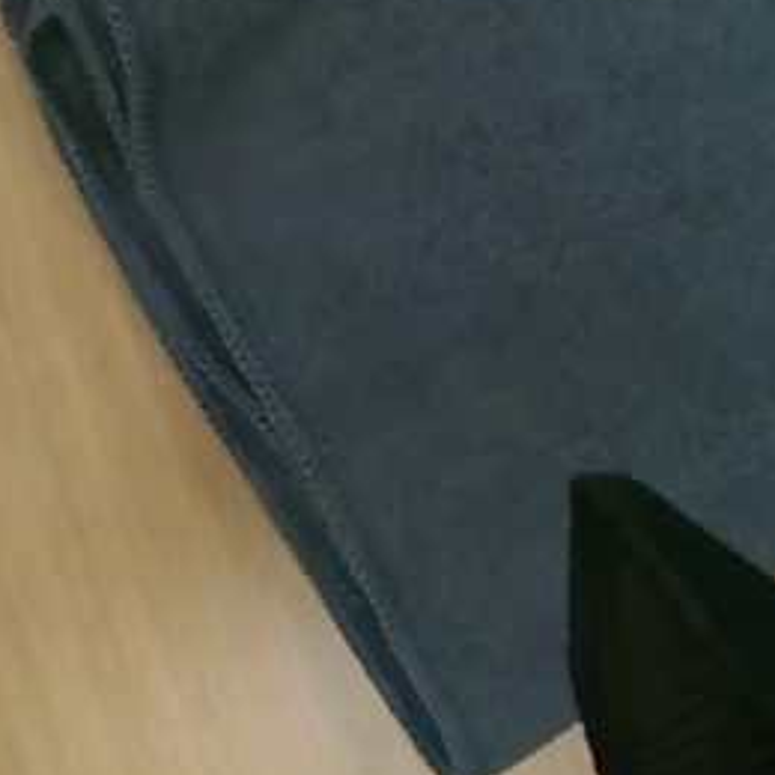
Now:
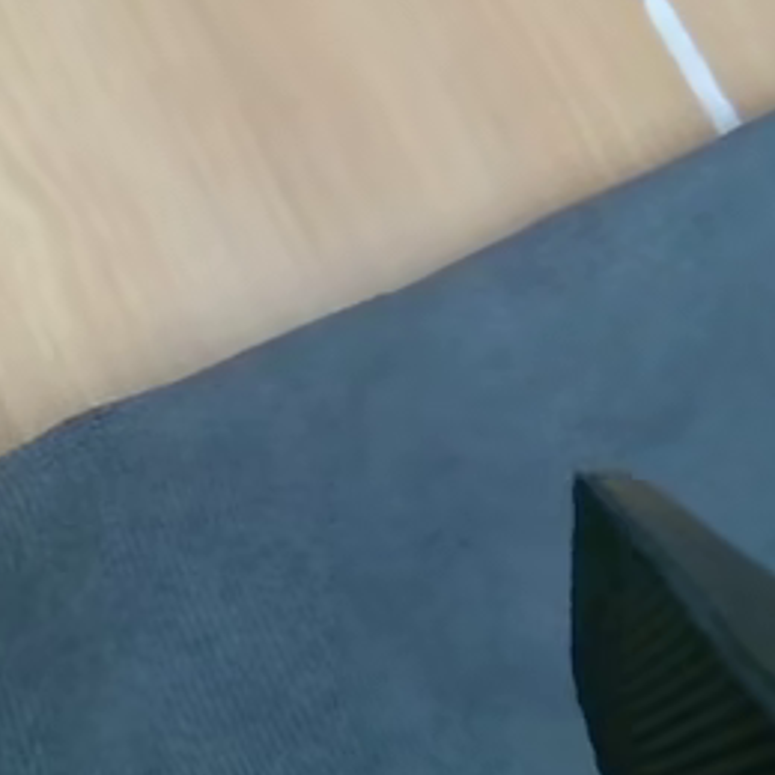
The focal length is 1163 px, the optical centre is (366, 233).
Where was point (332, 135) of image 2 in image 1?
out of view
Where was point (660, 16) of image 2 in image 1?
out of view
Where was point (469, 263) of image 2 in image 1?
out of view
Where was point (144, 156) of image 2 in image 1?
out of view
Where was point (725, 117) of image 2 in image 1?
out of view
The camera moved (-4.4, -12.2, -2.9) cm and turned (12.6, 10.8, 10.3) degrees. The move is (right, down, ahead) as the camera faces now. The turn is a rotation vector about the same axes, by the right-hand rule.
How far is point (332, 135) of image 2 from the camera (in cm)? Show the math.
Match in image 1: out of view, so can't triangulate
Depth ≈ 33.7 cm
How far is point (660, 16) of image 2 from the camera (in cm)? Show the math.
Match in image 1: out of view, so can't triangulate
Depth ≈ 40.8 cm
